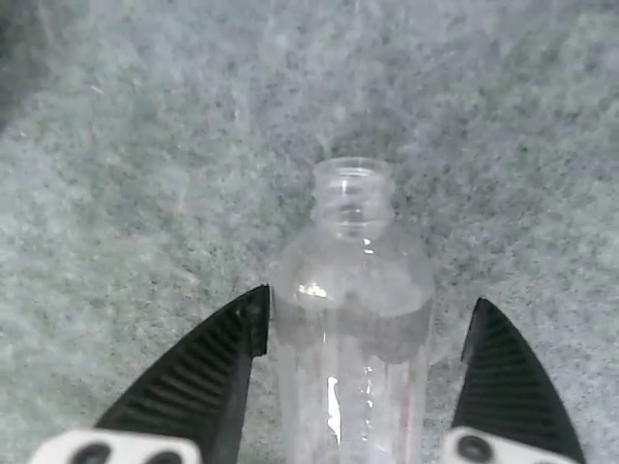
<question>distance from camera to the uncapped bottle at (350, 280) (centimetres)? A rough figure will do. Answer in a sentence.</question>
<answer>The camera's distance to the uncapped bottle at (350, 280) comes out to 12cm.</answer>
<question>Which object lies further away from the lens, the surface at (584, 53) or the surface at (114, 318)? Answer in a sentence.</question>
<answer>Checking the surface at (584, 53) against the surface at (114, 318), the farther from the camera turns out to be the surface at (114, 318).</answer>
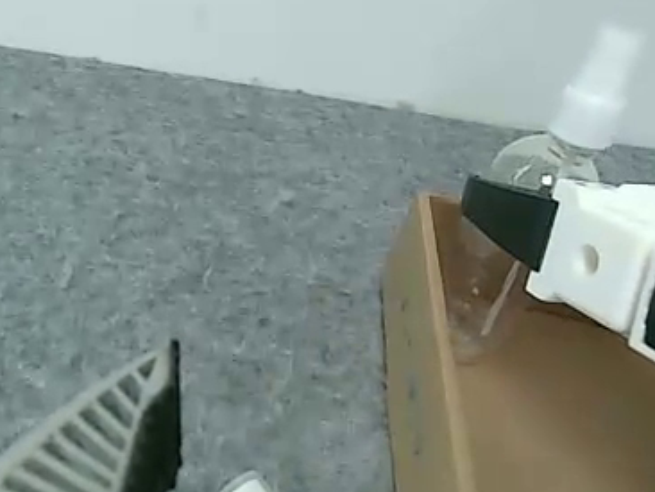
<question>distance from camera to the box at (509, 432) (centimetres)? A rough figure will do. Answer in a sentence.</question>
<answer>The camera's distance to the box at (509, 432) comes out to 33cm.</answer>
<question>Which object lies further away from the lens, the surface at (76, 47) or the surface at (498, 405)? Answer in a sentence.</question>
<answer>Checking the surface at (76, 47) against the surface at (498, 405), the farther from the camera turns out to be the surface at (76, 47).</answer>
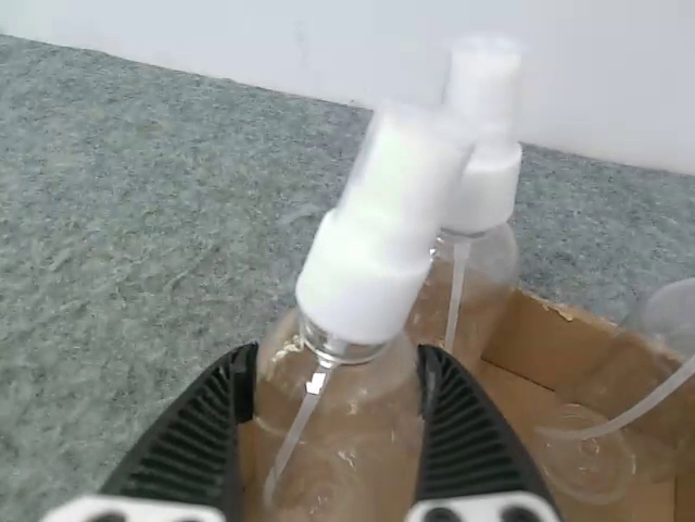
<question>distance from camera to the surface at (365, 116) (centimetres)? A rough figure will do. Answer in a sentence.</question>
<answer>The camera's distance to the surface at (365, 116) comes out to 34cm.</answer>
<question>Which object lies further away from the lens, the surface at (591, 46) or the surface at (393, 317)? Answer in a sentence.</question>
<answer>Checking the surface at (591, 46) against the surface at (393, 317), the farther from the camera turns out to be the surface at (591, 46).</answer>
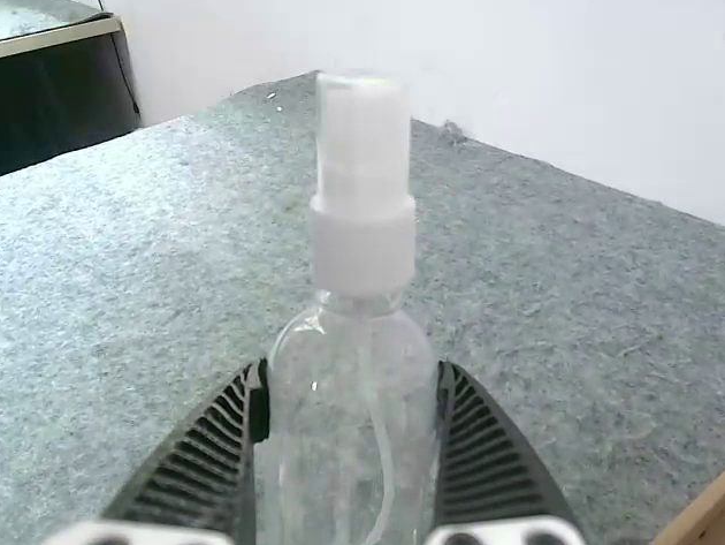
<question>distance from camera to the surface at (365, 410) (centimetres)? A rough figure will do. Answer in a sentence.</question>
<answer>The camera's distance to the surface at (365, 410) comes out to 12cm.</answer>
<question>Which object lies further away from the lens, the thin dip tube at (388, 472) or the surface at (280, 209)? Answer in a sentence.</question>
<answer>Checking the thin dip tube at (388, 472) against the surface at (280, 209), the farther from the camera turns out to be the surface at (280, 209).</answer>
